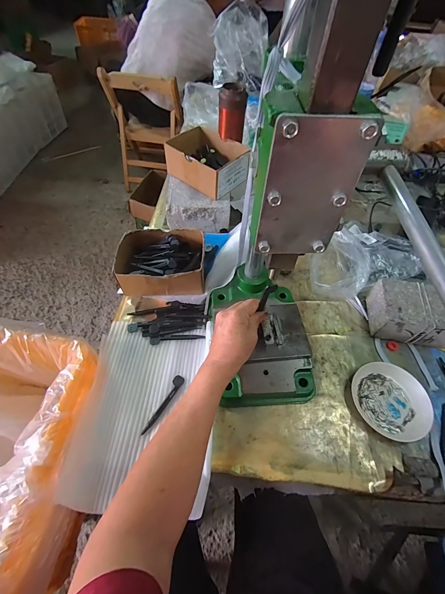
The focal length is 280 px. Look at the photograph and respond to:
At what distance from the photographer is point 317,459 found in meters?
0.398

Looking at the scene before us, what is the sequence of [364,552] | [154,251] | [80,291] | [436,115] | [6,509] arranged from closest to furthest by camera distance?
[6,509] < [154,251] < [364,552] < [436,115] < [80,291]

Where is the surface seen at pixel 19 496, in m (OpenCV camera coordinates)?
(-0.238, 0.235, 0.329)

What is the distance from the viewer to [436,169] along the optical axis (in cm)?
74.0

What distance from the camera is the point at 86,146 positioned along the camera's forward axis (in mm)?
1864

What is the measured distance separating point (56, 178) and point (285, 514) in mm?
1982

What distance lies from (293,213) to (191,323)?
31.3 centimetres

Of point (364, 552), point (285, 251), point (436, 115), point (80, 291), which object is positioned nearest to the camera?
point (285, 251)

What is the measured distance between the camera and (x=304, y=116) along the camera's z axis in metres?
0.191

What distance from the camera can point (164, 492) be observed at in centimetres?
26.0

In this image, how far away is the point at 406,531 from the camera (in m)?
0.676

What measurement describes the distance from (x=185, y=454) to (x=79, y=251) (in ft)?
4.155

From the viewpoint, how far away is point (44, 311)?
113.2 cm

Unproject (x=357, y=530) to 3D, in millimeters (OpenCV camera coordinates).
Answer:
(373, 647, 775)

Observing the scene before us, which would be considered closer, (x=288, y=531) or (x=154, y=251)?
(x=288, y=531)

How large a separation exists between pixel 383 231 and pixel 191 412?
0.651 meters

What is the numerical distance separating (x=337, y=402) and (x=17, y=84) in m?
2.192

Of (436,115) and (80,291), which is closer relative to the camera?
(436,115)

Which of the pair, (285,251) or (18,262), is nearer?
(285,251)

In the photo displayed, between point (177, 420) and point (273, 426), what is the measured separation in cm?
18.5

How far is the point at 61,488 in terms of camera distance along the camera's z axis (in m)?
0.354

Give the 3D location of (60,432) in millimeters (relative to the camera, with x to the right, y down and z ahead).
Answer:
(-225, 188, 390)

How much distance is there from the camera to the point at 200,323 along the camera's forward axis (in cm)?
51.7
